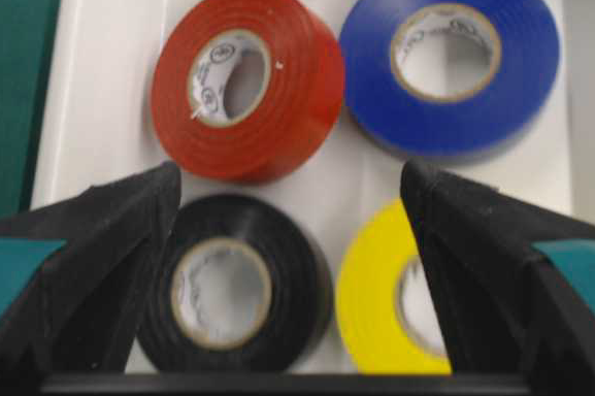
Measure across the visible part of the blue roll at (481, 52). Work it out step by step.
Real size ≈ 7.0 cm
Endpoints: (346, 65), (558, 46)
Apparent size = √((558 − 346)² + (65 − 46)²) = 213 px
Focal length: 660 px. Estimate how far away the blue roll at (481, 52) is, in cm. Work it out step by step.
Distance = focal length × real size / apparent size = 660 × 7.0 / 213 = 21.7 cm
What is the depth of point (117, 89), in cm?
26.0
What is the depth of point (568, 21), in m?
0.235
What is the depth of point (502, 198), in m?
0.124
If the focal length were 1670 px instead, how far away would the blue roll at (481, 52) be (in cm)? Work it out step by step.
Distance = focal length × real size / apparent size = 1670 × 7.0 / 213 = 54.9 cm
